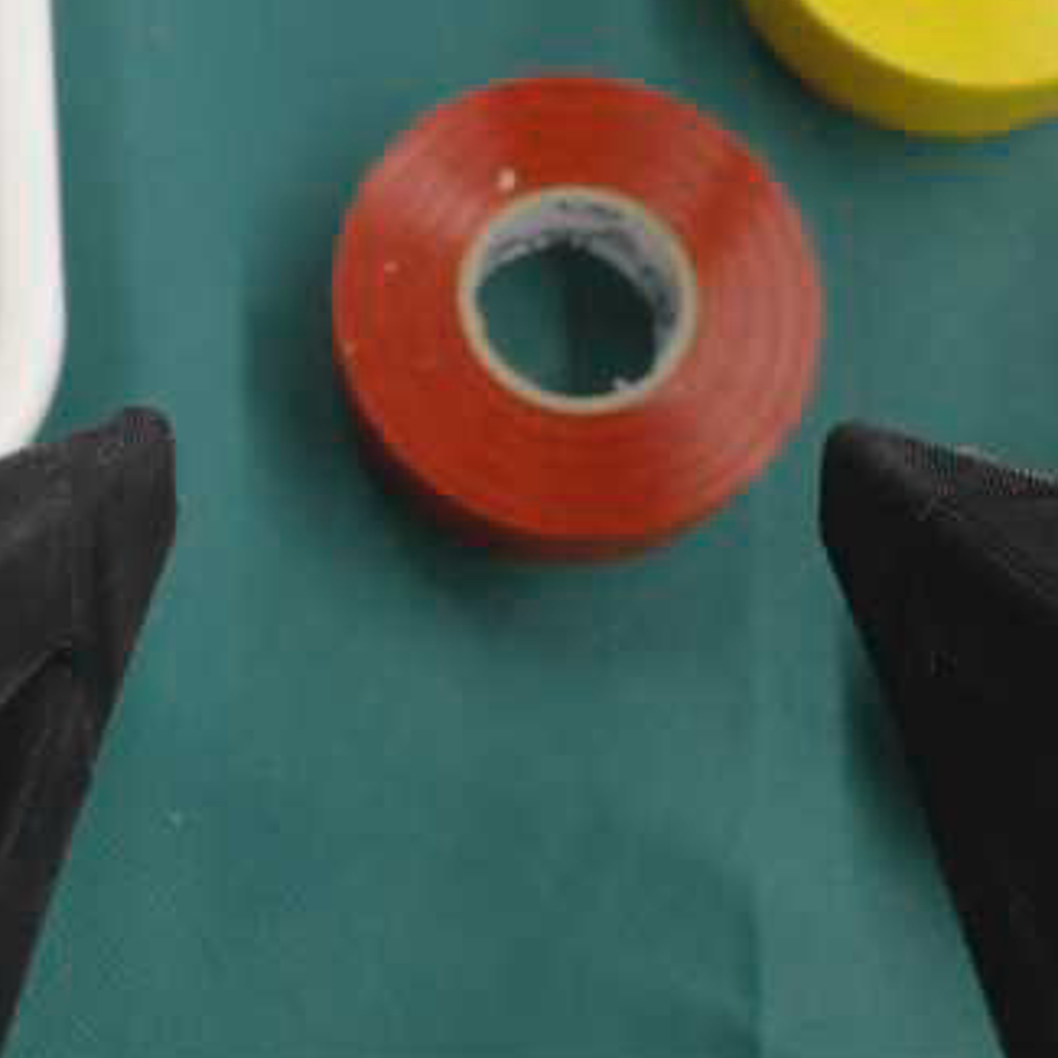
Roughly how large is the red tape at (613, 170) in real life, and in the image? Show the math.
Real size ≈ 7.3 cm
Opposite edges: (400, 139), (743, 482)
Size in pixels = √((743 - 400)² + (482 - 139)²) = 485 px
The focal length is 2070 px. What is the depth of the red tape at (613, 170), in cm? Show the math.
Depth = focal length · real size / size in pixels = 2070 · 7.3 / 485 = 31.2 cm
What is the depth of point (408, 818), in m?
0.300
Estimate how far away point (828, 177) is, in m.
0.342
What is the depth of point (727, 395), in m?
0.307
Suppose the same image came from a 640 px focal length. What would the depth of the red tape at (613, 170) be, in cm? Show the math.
Depth = focal length · real size / size in pixels = 640 · 7.3 / 485 = 9.6 cm
